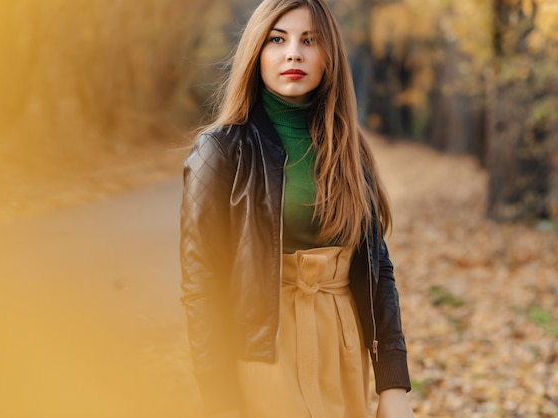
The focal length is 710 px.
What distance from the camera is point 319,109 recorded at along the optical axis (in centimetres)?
244

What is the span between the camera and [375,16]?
70.1 ft

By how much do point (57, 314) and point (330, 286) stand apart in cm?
315

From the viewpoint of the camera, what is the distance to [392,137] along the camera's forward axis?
1308 inches

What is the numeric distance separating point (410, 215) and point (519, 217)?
2679mm

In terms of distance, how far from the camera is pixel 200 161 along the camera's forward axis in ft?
7.36

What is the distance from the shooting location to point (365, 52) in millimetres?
28646

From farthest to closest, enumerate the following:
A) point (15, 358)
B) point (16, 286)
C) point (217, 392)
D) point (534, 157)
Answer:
point (534, 157) > point (16, 286) > point (15, 358) > point (217, 392)

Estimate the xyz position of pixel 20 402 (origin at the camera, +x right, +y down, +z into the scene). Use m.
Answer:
(-1.12, 0.84, 3.10)

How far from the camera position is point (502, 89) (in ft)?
39.0

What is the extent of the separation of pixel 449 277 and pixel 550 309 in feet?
5.94

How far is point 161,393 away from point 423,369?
3.00 m

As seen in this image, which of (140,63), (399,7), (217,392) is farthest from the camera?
(399,7)

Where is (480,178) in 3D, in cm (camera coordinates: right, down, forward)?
(533, -80, 1893)

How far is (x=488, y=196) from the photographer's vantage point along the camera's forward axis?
1260 cm

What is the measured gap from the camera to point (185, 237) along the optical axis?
2.25 meters

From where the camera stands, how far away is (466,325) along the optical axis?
7448mm

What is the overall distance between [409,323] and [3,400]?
518cm

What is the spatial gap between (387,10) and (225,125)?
1946 cm

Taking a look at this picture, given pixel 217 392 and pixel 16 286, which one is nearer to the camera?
pixel 217 392

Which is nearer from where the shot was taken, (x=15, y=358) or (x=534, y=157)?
(x=15, y=358)

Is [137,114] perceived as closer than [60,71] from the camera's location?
No

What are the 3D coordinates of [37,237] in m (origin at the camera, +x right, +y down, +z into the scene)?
(-2.45, 0.28, 7.24)
